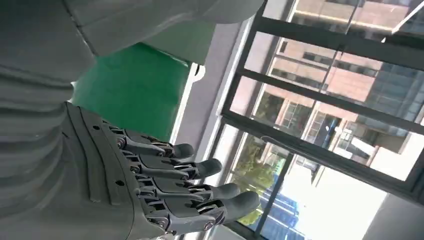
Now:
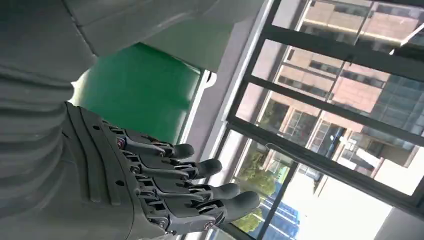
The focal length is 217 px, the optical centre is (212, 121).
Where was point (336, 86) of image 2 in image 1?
[330, 77]
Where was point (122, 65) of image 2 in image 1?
[106, 60]
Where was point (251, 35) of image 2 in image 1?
[242, 27]
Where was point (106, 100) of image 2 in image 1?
[91, 97]
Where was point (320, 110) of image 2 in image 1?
[314, 101]
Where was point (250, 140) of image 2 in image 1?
[246, 134]
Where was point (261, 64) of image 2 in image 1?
[253, 57]
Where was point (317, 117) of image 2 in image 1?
[312, 109]
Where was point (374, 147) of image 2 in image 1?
[369, 136]
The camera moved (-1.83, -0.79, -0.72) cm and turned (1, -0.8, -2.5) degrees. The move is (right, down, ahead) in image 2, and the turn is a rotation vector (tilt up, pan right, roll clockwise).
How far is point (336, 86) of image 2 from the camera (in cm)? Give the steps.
In image 1: (330, 77)
Lens distortion: small
Corrected for the turn = (330, 77) rotated by (-1, 0.8, 2.5) degrees = (335, 86)
Parallax in x = 335 - 336 = -1 px, too small to triangulate
Depth ≈ 229.6 cm
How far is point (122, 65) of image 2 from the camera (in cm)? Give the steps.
In image 1: (106, 60)
Lens distortion: small
Corrected for the turn = (106, 60) rotated by (-1, 0.8, 2.5) degrees = (113, 60)
Parallax in x = 113 - 122 = -9 px, too small to triangulate
Depth ≈ 50.1 cm
